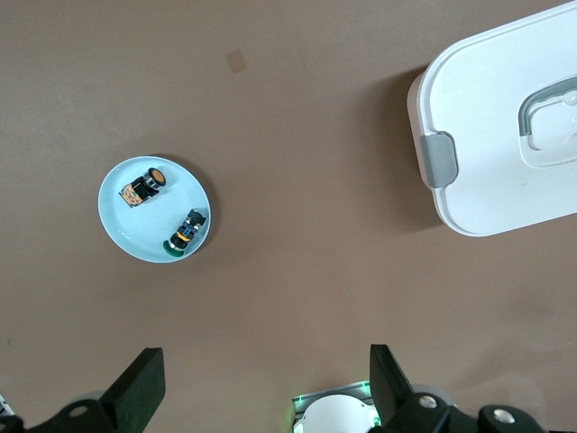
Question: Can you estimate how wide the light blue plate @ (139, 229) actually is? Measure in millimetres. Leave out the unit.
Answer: 184

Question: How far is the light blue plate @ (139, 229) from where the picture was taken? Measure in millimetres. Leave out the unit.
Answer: 603

